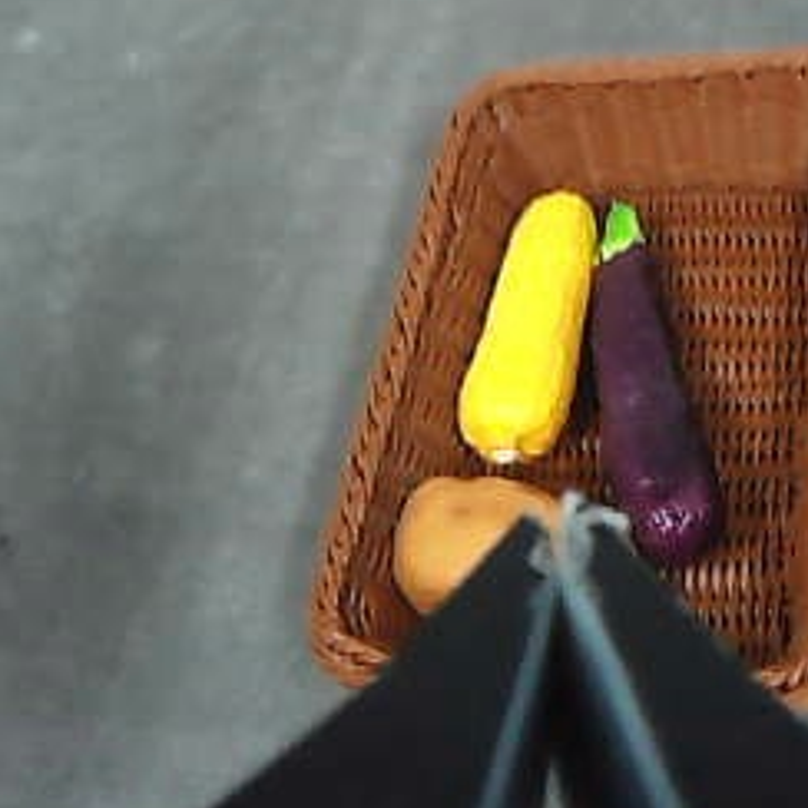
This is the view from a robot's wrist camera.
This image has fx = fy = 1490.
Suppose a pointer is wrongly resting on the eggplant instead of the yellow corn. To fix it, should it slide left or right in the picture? Left.
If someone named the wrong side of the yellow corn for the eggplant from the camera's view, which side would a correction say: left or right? Right.
